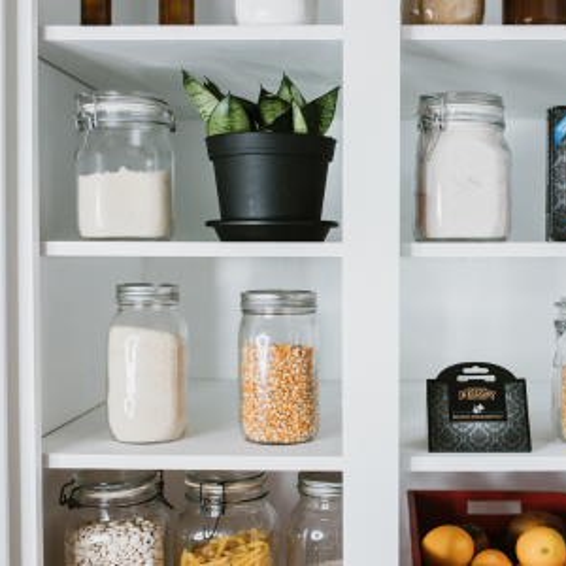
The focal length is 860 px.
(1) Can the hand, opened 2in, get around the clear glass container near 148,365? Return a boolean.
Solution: false
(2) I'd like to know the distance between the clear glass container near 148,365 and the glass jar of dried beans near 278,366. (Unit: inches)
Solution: 5.8in
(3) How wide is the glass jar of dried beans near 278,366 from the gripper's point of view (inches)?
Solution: 3.4in
